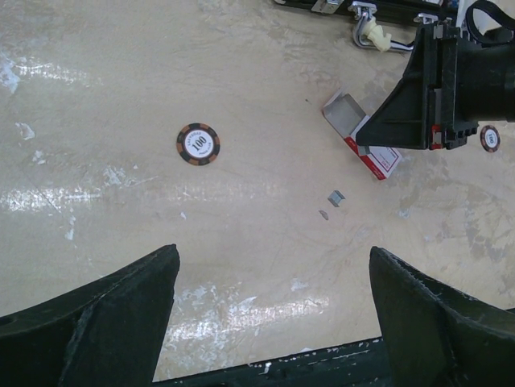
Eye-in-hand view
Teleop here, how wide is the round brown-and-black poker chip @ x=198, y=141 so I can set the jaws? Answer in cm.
3.9 cm.
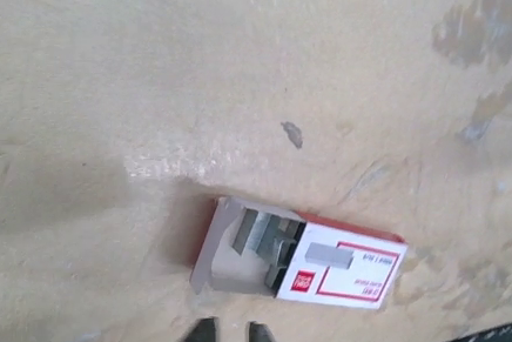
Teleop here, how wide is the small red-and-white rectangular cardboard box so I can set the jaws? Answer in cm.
3.9 cm.
